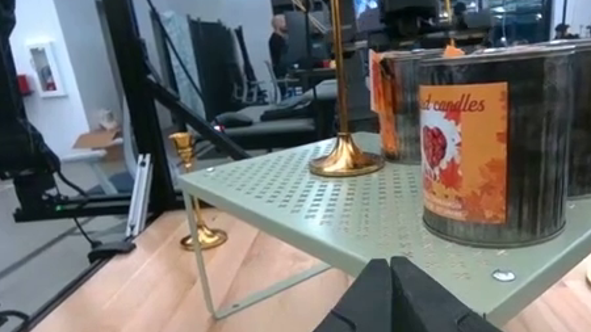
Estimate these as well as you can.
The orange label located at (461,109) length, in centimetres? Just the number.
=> 6.3
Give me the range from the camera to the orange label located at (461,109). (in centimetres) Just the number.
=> 19.2
